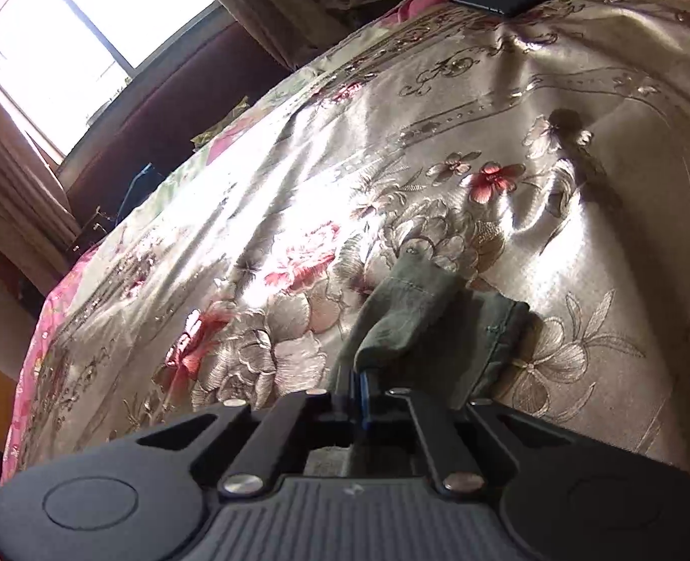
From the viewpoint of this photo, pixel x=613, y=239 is 136 mm away.
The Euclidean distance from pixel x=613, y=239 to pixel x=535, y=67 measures 215 mm.
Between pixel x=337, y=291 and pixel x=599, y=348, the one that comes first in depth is pixel x=599, y=348.
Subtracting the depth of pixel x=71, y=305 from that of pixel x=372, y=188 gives -489 mm.
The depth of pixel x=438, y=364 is 144 mm.
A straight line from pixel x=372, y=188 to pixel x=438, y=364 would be 181 mm long.
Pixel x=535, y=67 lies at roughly 260 mm from the camera.
